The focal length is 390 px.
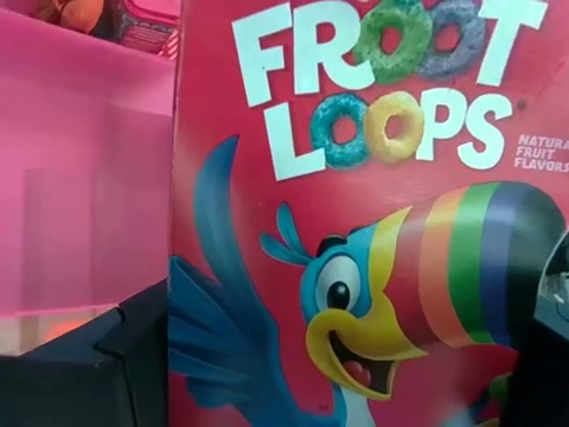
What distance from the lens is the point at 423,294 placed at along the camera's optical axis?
0.200 ft

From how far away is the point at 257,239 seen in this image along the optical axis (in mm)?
62

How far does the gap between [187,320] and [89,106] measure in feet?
1.035

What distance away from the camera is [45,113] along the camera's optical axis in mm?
302

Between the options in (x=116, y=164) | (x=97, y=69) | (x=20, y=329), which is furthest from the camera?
(x=116, y=164)

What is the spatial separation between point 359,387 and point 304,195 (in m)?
0.034

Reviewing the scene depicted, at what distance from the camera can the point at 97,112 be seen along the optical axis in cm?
32.7

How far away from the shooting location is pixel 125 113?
34.3 cm

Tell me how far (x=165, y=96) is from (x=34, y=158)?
0.380 ft

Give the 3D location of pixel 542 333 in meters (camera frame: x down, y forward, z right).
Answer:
(0.021, 0.065, 0.045)

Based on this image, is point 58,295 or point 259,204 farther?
point 58,295

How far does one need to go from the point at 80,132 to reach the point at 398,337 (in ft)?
1.065

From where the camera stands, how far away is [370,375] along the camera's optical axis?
64 millimetres

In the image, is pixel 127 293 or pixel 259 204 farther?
pixel 127 293

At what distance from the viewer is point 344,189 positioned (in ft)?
0.196

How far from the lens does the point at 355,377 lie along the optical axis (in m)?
0.064

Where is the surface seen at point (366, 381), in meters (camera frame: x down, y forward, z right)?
(0.028, 0.064, 0.014)

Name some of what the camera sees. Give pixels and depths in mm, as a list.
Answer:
- box (370, 214): 60 mm
